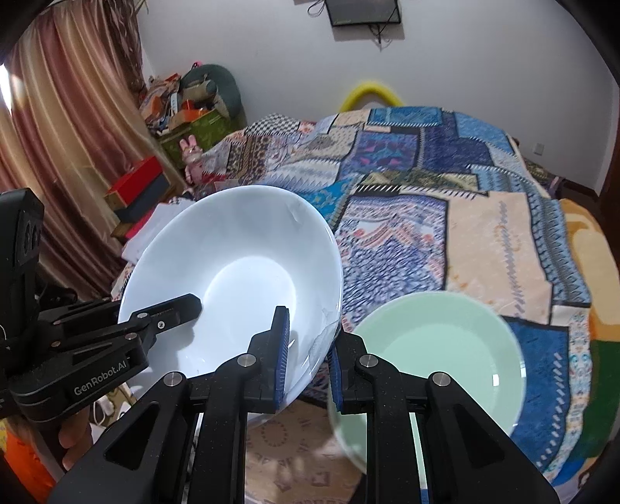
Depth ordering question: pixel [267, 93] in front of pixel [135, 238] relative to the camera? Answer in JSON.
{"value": false}

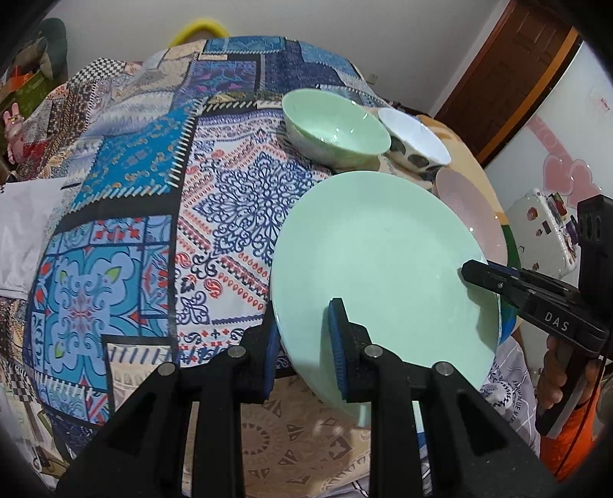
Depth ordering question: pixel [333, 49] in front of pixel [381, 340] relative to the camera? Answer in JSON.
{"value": false}

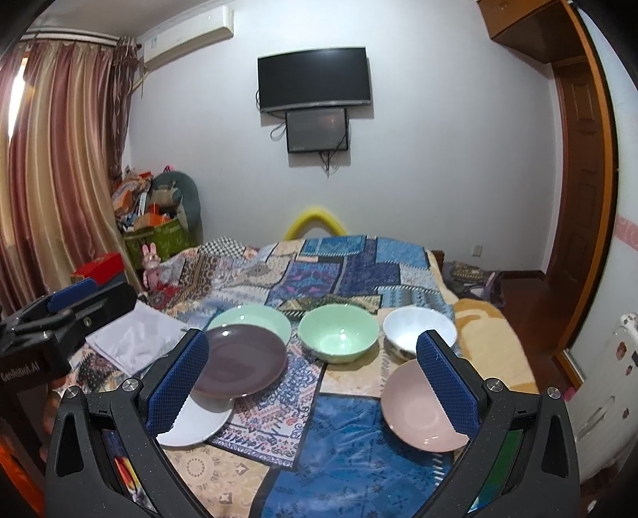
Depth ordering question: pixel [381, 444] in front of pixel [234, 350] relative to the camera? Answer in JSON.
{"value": true}

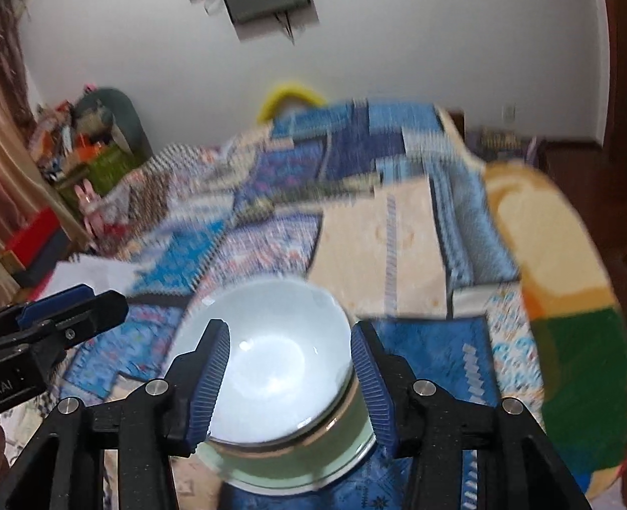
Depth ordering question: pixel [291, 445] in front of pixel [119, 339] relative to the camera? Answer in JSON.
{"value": true}

